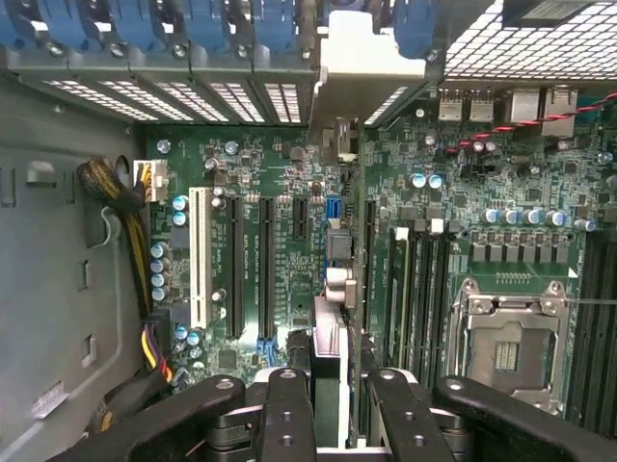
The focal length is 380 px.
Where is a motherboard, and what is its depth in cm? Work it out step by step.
Location: (478, 226)
Opposite edges: (152, 242), (583, 264)
Apparent size = sqrt((583 - 152)^2 + (264 - 242)^2) = 432 px
Physical size ≈ 27.1 cm
Depth = focal length * physical size / apparent size = 380 * 27.1 / 432 = 23.8 cm
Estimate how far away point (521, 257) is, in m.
0.233
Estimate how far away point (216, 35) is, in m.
0.111
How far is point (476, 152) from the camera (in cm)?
22.6
